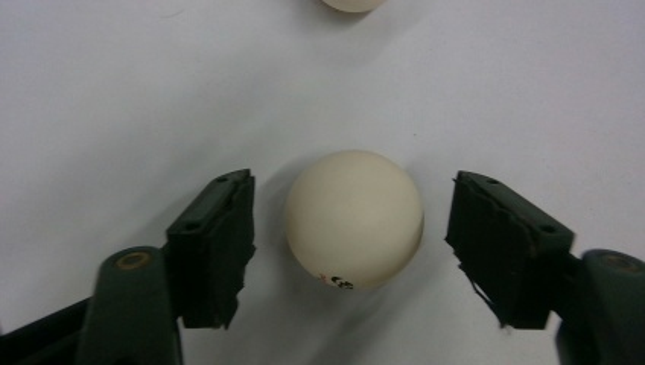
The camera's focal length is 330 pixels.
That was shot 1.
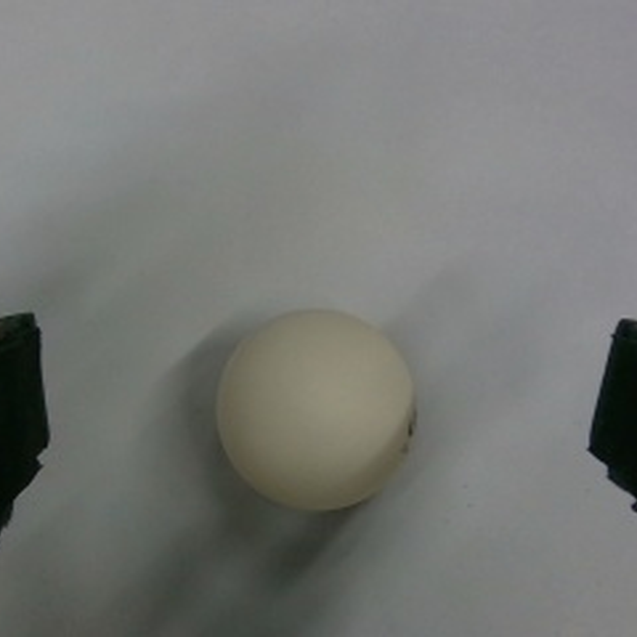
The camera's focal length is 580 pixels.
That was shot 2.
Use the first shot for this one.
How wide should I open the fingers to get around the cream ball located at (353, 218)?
3.7 cm

